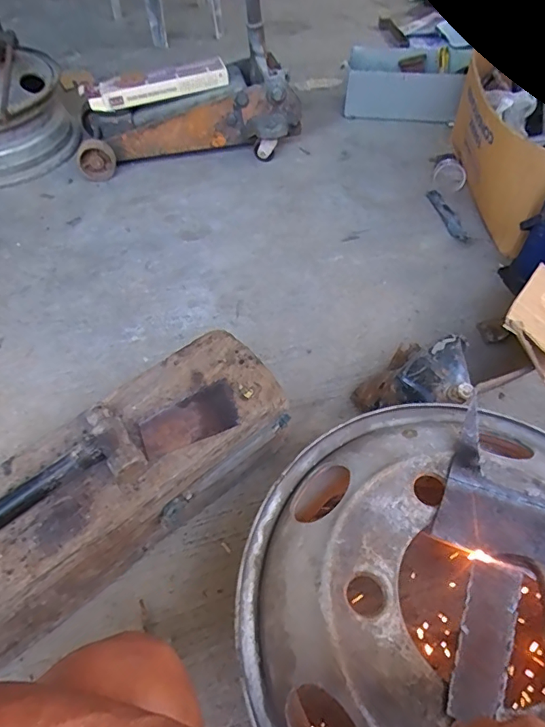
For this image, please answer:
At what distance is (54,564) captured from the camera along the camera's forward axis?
1.616 feet

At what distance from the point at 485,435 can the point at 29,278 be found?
2.886 feet

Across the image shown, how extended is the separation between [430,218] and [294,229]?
1.029 feet

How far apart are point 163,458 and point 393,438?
26.7 cm

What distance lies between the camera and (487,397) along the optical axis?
77.4cm

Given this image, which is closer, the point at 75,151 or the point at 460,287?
the point at 460,287

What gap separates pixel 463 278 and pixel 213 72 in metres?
0.772

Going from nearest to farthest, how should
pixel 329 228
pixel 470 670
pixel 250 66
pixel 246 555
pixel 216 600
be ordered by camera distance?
pixel 470 670 < pixel 246 555 < pixel 216 600 < pixel 329 228 < pixel 250 66

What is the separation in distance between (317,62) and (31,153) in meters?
0.968

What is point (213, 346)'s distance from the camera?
0.650m

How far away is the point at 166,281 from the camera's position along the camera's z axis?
0.939 meters

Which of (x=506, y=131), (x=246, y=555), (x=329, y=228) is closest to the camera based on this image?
(x=246, y=555)

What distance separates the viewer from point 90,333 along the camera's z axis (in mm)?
855

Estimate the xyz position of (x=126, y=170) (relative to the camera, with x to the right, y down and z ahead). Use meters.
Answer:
(-0.372, -0.493, 1.189)

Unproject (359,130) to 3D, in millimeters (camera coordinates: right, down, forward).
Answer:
(245, -659, 1320)

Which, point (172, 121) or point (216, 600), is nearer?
point (216, 600)

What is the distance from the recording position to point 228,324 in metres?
0.893

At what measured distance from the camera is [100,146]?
1137 millimetres

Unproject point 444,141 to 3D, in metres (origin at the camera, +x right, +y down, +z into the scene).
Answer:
(0.474, -0.610, 1.282)

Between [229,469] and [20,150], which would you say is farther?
[20,150]

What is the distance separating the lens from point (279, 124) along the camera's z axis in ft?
3.886

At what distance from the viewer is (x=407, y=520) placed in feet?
1.469

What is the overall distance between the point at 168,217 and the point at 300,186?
32.8 centimetres
